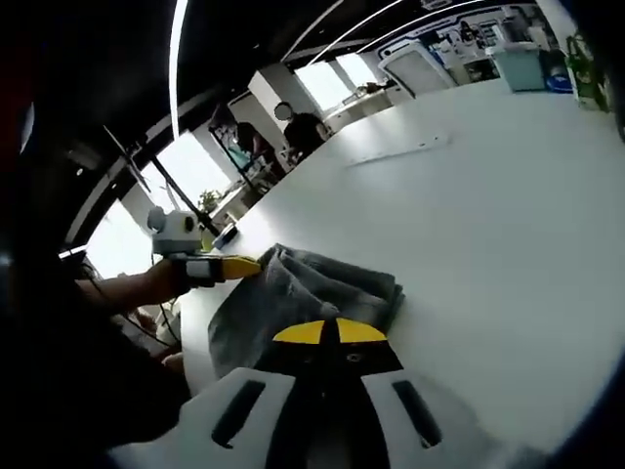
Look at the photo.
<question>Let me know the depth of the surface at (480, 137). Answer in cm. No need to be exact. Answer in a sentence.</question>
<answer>Along the camera's viewing axis, the surface at (480, 137) is 25 centimeters out.</answer>
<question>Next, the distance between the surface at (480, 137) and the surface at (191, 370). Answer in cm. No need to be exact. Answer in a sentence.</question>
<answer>Taking depth into account, the surface at (480, 137) and the surface at (191, 370) are 62 centimeters apart.</answer>
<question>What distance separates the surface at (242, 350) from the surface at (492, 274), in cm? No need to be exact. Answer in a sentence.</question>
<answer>The vector from the surface at (242, 350) to the surface at (492, 274) has a length of 23 centimeters.</answer>
